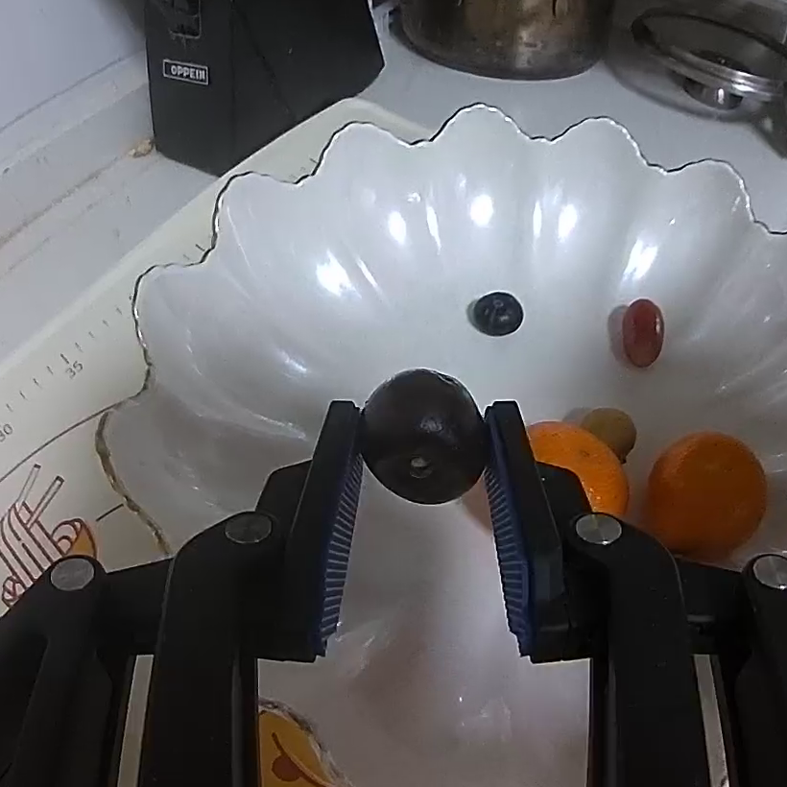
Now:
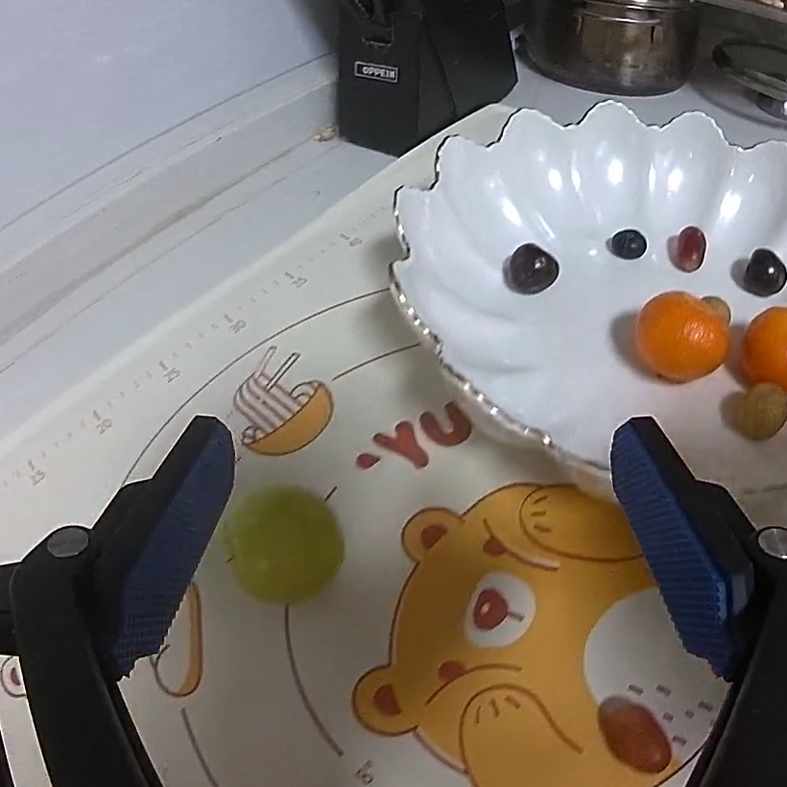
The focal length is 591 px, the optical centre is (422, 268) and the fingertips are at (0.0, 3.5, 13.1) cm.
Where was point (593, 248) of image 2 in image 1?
[449, 319]
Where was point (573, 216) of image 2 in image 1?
[425, 273]
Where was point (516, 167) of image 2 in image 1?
[337, 212]
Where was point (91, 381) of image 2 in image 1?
out of view
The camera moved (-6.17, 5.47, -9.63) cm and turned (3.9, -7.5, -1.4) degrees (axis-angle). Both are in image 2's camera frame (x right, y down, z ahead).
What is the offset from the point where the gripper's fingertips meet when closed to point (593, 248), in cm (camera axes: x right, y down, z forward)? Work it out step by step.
Match in image 1: (449, 319)
Lens distortion: small
With the camera's turn undone = (449, 319) rotated by (-3.9, 7.5, 1.4) degrees = (526, 363)
Parallax in y = 363 - 248 = 115 px
Pixels from centre = 363 - 268 = 95 px
Depth = (focal length · move down - pixels from centre · move ahead) / parallax = (591 · 5.47 - 95 · (-9.63)) / 115 = (3232.77 - (-914.85)) / 115 = 4147.62 / 115 = 36.1 cm
Right of the camera ≈ 10.8 cm
Down from the camera ≈ -1.3 cm
Offset = (right, down, depth) - fingertips = (10.8, -1.3, 36.1) - (0.0, 3.5, 13.1) = (10.8, -4.8, 23.0) cm
Would the fingertips close on that exact spot? no
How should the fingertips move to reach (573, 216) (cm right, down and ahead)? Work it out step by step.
Match in image 1: (425, 273)
Lens distortion: small
With the camera's turn undone = (425, 273) rotated by (-3.9, 7.5, 1.4) degrees = (502, 315)
Parallax in y = 315 - 216 = 99 px
Pixels from centre = 315 - 268 = 47 px
Depth = (focal length · move down - pixels from centre · move ahead) / parallax = (591 · 5.47 - 47 · (-9.63)) / 99 = (3232.77 - (-452.61)) / 99 = 3685.38 / 99 = 37.2 cm
Right of the camera ≈ 9.8 cm
Down from the camera ≈ -3.4 cm
Offset = (right, down, depth) - fingertips = (9.8, -3.4, 37.2) - (0.0, 3.5, 13.1) = (9.8, -6.9, 24.1) cm
Would the fingertips close on that exact spot? no
